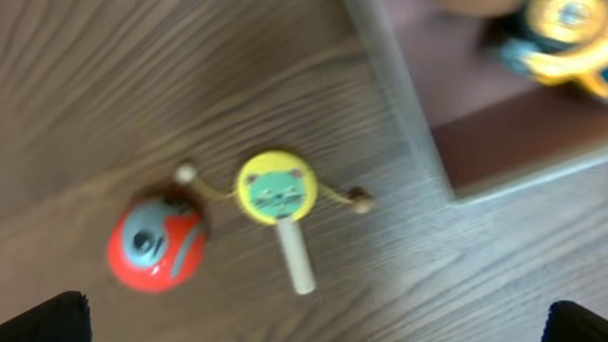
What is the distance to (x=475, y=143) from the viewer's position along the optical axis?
0.241 meters

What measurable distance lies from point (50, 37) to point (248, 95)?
121mm

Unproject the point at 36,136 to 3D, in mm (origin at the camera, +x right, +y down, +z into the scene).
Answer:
(-174, -23, 306)

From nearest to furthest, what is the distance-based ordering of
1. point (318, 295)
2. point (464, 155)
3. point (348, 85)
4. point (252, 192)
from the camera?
point (464, 155)
point (348, 85)
point (252, 192)
point (318, 295)

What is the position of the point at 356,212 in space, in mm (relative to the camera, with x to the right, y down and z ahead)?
(35, 27, 305)

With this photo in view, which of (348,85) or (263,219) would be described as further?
(263,219)

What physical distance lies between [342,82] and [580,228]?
183 mm

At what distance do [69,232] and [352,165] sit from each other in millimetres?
208

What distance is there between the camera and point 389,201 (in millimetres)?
301

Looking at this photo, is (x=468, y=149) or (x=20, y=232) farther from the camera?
(x=20, y=232)

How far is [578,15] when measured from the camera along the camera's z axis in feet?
0.625

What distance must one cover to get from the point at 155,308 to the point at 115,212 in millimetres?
85

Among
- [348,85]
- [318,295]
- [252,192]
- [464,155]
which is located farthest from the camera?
[318,295]

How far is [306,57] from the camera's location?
0.266 meters

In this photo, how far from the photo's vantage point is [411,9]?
247 millimetres

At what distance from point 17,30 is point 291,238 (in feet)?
0.680

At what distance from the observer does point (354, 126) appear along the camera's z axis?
28.1cm

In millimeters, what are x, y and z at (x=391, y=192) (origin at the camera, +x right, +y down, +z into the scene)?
(56, 14, 299)

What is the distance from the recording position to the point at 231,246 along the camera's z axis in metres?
0.329

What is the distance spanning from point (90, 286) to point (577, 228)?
13.69 inches

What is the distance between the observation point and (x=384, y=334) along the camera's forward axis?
1.152ft

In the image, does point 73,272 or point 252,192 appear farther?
point 73,272

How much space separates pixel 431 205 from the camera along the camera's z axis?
0.300 meters
